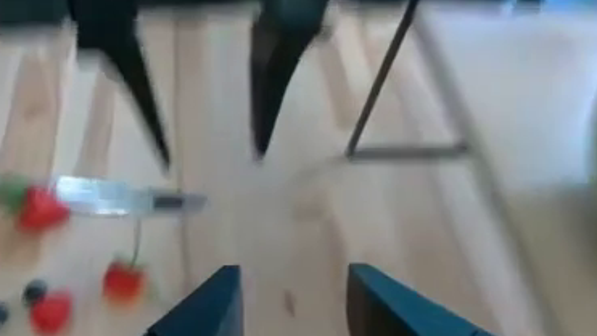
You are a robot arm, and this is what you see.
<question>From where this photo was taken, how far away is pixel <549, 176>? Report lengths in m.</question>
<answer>Around 0.273 m</answer>
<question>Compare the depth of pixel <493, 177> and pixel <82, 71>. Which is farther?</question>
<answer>Pixel <82, 71></answer>
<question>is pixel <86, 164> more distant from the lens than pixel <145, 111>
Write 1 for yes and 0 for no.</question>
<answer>1</answer>
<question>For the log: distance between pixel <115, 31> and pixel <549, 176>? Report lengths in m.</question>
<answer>Around 0.220 m</answer>
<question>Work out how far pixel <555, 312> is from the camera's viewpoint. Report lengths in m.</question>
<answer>Around 0.222 m</answer>
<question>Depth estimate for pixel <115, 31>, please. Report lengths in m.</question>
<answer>Around 0.228 m</answer>
